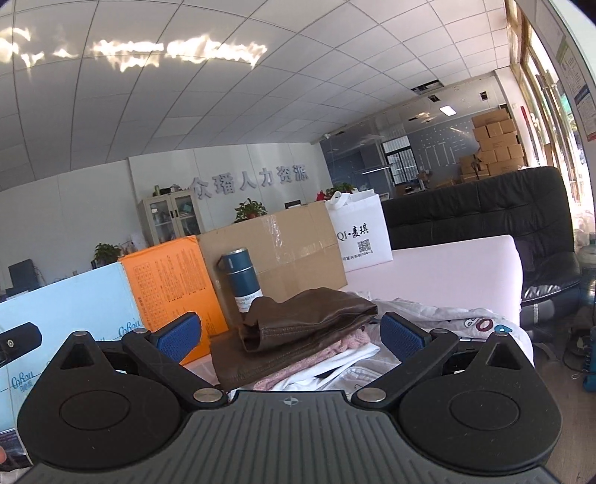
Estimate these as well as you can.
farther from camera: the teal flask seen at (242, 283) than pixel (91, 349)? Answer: yes
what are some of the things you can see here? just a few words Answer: boxes, clothes, a flask, a paper bag, a sofa
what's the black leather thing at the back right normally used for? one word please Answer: sitting
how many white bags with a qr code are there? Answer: there is one white bag with a qr code.
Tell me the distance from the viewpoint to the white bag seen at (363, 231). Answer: ~36.4in
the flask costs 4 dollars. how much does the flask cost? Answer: the flask costs 4 dollars.
